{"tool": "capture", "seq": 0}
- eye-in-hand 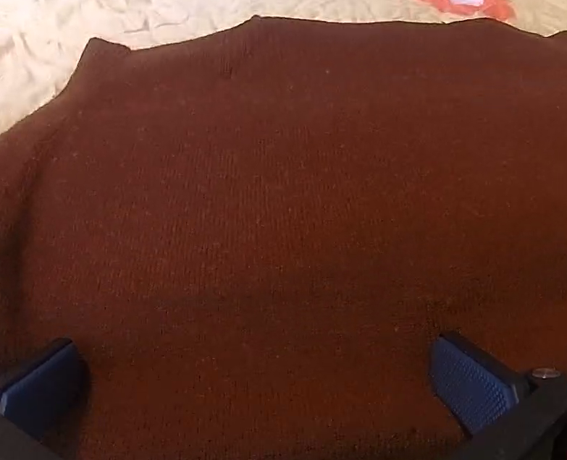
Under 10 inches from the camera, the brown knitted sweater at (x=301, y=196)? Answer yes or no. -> yes
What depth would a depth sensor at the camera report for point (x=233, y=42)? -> approximately 11.7 inches
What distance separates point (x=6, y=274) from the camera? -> approximately 5.6 inches
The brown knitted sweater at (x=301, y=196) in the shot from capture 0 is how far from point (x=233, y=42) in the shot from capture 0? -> approximately 6.2 inches
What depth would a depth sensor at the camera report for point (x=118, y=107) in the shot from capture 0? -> approximately 9.2 inches
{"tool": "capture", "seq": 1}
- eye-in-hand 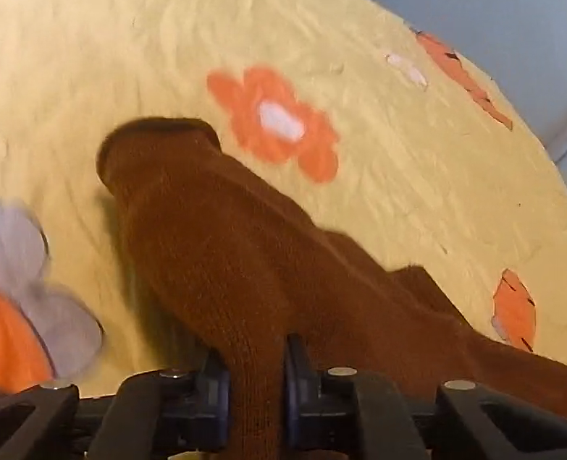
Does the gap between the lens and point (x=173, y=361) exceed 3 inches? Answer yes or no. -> yes
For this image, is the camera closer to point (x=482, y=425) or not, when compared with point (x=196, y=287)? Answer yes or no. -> yes
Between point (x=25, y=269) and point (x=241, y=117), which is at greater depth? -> point (x=241, y=117)
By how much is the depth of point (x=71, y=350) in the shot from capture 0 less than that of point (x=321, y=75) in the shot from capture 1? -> 10.6 inches
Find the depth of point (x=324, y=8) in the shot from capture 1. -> approximately 19.9 inches
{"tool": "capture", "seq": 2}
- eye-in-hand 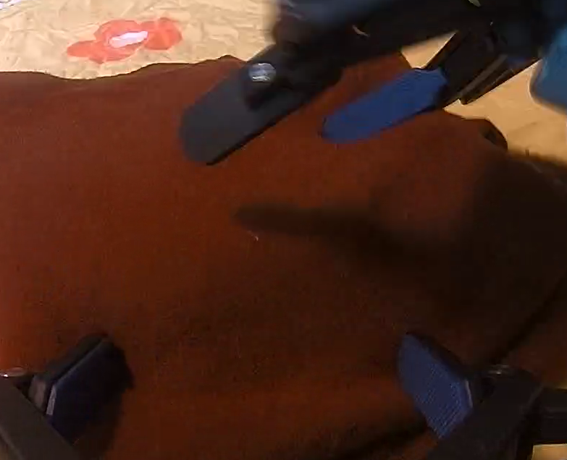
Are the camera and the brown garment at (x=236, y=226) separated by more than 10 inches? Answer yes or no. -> no
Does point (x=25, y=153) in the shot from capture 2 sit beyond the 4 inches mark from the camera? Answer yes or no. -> yes
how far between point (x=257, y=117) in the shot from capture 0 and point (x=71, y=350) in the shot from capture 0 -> approximately 4.9 inches
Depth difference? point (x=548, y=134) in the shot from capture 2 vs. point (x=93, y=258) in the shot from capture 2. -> approximately 4.1 inches
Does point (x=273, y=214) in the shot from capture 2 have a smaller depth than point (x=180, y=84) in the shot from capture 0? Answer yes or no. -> yes
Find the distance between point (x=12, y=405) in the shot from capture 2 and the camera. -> approximately 3.2 inches
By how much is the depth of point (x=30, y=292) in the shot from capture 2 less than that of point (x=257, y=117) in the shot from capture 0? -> 2.7 inches
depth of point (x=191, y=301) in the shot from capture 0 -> approximately 5.8 inches
